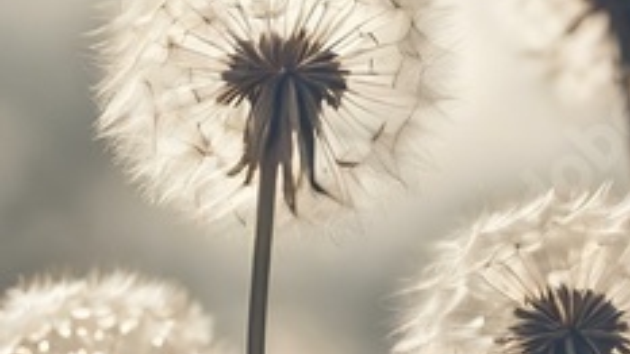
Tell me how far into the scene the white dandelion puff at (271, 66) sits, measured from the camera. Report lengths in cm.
About 36 cm from the camera.
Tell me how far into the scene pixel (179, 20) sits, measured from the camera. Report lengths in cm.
About 37 cm from the camera.
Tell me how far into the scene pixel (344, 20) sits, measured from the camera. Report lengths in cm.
About 37 cm from the camera.
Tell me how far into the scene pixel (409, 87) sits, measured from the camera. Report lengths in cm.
About 37 cm from the camera.
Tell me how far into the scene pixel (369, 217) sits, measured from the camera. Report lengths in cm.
About 37 cm from the camera.
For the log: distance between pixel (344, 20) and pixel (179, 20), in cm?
I get 2 cm.
